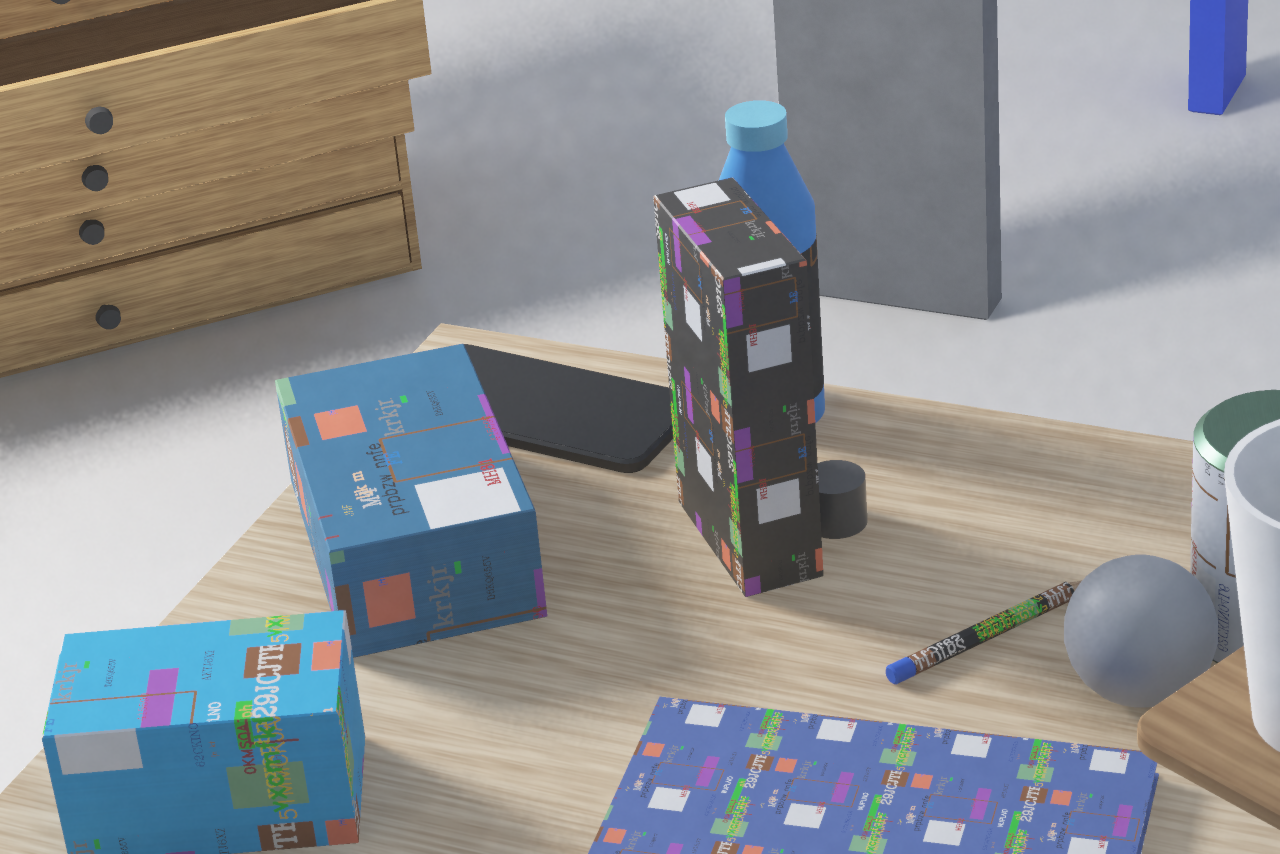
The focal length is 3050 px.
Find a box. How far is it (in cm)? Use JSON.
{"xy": [207, 737], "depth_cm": 126.6}
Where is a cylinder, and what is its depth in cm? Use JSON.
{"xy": [842, 499], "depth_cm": 145.7}
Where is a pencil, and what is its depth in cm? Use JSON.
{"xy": [980, 632], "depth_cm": 138.2}
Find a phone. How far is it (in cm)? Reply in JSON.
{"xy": [574, 410], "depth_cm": 157.2}
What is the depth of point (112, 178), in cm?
316.7
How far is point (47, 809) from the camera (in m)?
1.34
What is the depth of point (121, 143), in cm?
305.1
